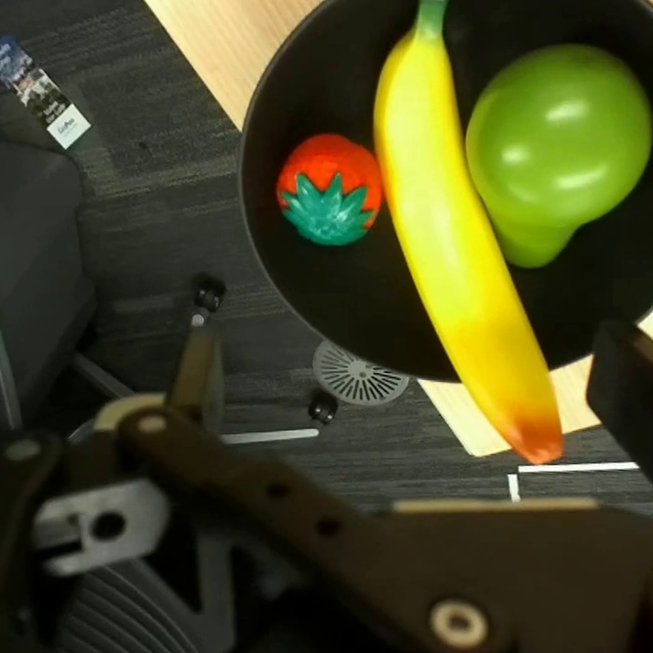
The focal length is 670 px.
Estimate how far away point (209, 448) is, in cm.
10.5
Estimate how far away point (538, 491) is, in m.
1.689
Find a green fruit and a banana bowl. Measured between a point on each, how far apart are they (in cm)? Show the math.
Green fruit: pixel (560, 122), depth ≈ 22.8 cm
Banana bowl: pixel (345, 287), depth ≈ 31.4 cm
Gap in the image plane ≈ 8.5 cm
Depth gap = 31.4 − 22.8 = 8.6 cm
Straight-line distance = √(gap in the image plane² + depth gap²) = √(8.5² + 8.6²) = 12.1 cm
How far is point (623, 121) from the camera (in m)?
0.226
